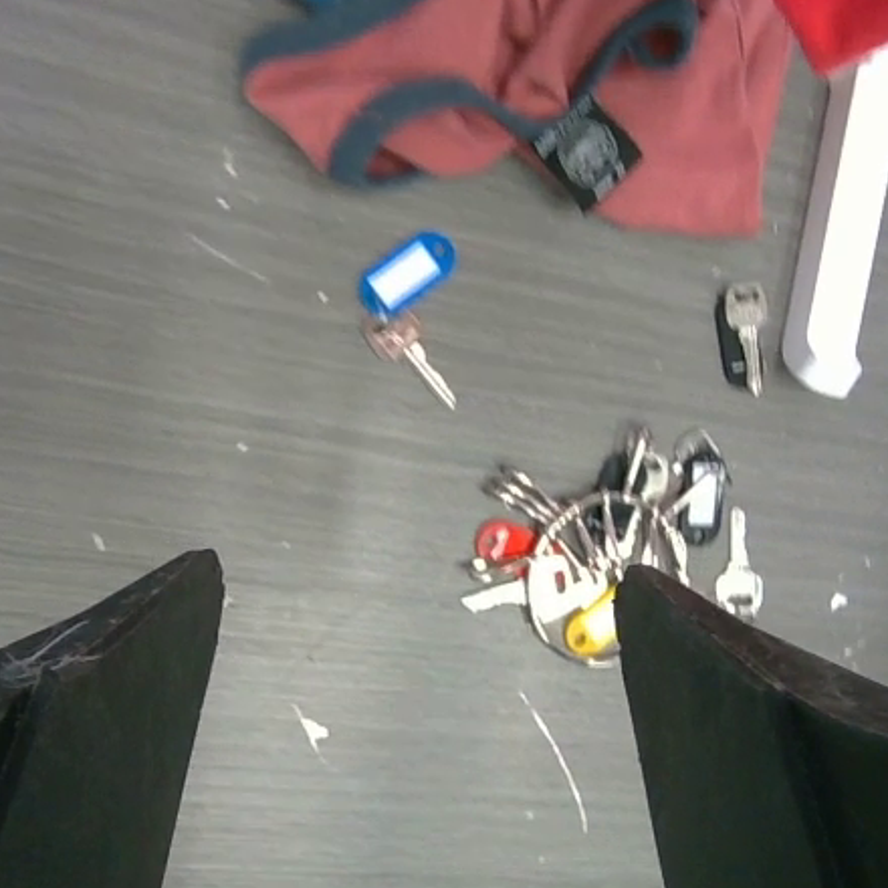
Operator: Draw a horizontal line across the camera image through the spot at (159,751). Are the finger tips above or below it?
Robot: above
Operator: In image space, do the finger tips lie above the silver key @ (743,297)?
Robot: no
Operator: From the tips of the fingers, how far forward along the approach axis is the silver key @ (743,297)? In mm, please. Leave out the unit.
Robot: 238
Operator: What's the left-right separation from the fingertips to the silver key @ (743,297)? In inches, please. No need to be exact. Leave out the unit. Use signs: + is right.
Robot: 6
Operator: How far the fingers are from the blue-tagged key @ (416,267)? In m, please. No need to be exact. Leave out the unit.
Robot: 0.23
